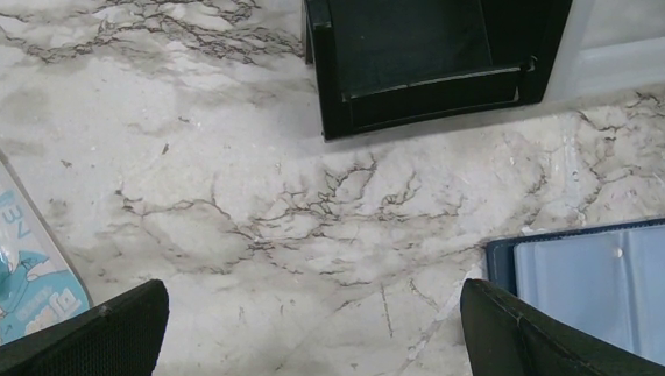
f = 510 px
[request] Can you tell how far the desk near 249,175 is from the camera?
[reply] 29.1 centimeters.
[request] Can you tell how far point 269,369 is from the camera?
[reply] 28.2 centimeters.
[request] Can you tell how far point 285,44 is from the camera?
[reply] 29.9 centimeters.
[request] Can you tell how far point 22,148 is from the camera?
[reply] 28.5 centimeters.
